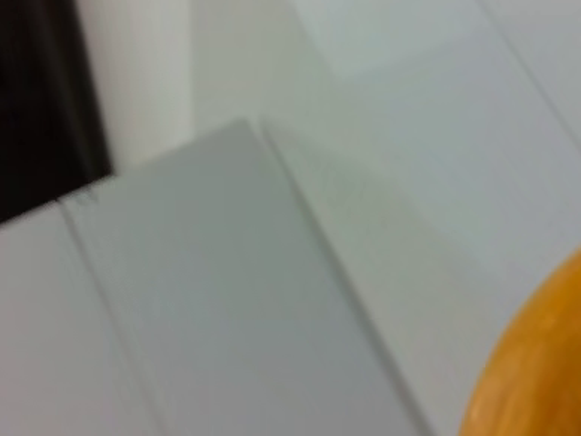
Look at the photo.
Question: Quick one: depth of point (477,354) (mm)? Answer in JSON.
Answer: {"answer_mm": 1044}

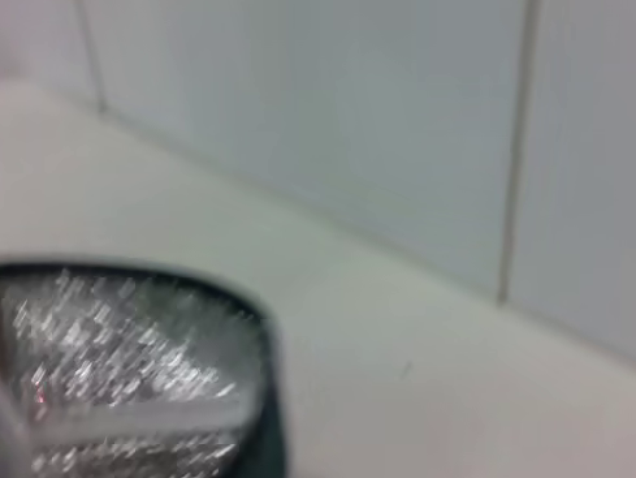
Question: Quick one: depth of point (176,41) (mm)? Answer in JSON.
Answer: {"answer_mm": 535}

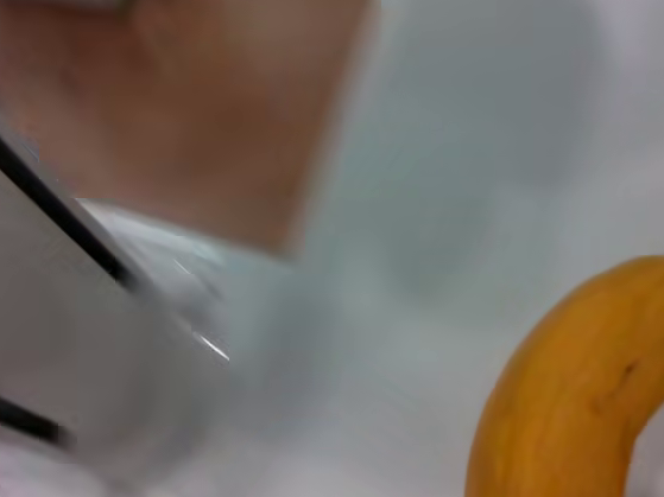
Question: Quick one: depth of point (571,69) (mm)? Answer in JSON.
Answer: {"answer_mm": 304}

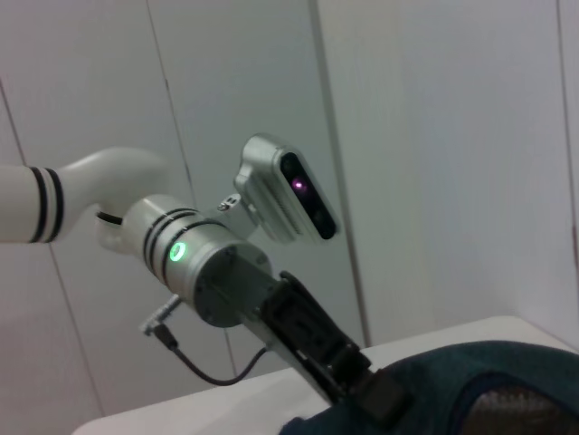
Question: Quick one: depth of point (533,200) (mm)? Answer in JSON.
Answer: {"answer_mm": 589}

